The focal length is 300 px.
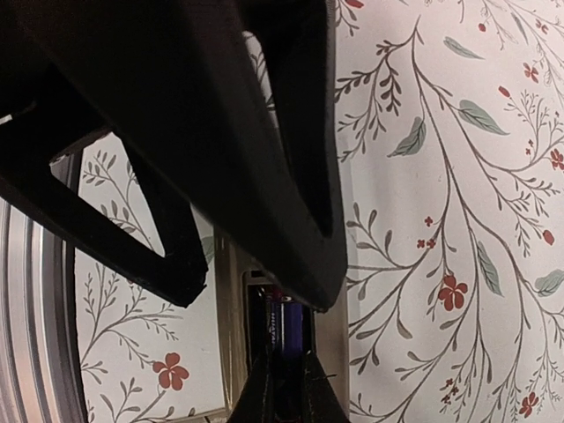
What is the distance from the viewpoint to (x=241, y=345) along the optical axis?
0.324 ft

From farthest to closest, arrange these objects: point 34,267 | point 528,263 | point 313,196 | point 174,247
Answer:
point 34,267
point 528,263
point 174,247
point 313,196

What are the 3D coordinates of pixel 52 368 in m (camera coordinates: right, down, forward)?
(-0.135, 0.093, 0.122)

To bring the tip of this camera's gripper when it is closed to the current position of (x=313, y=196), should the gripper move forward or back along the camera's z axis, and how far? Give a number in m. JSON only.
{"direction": "back", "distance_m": 0.029}

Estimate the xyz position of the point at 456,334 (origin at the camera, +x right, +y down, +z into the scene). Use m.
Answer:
(0.077, 0.056, 0.111)

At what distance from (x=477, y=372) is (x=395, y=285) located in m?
0.06

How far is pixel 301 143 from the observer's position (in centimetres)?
6.3

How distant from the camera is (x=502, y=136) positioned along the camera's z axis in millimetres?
124

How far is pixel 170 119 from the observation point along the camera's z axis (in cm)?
2.8

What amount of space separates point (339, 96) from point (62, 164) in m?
0.17

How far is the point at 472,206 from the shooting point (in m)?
0.12

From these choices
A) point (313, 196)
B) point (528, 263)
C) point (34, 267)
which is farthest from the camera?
point (34, 267)

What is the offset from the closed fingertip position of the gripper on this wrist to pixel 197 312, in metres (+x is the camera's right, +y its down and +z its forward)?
(-0.038, -0.008, 0.029)

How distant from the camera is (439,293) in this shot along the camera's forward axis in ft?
0.38

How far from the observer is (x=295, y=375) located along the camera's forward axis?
8.5 cm

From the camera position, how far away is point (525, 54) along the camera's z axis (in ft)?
0.43

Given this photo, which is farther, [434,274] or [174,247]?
[434,274]

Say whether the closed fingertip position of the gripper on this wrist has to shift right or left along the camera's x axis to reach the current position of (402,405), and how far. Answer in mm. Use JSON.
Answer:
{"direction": "right", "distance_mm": 52}

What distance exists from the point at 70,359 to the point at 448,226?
21.8 centimetres

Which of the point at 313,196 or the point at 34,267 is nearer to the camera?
the point at 313,196

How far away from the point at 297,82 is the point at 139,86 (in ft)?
0.14

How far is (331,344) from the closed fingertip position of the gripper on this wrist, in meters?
0.02

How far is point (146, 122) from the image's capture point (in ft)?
0.09

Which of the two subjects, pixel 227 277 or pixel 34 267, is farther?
pixel 34 267

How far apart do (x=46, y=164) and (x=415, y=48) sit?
6.71 inches

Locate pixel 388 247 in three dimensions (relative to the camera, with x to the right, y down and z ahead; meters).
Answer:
(0.044, 0.016, 0.121)
